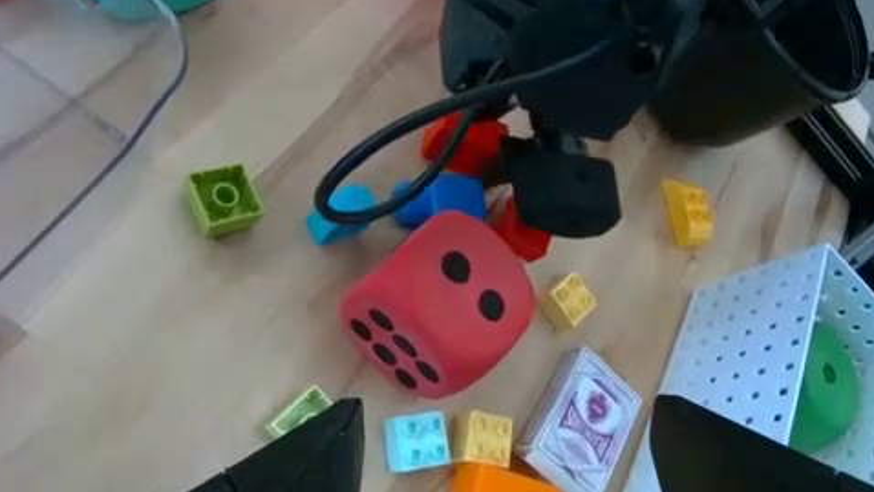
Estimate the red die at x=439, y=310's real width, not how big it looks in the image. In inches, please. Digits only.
4.1
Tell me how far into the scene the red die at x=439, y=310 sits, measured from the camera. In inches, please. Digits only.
12.0
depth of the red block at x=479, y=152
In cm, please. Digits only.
40.9
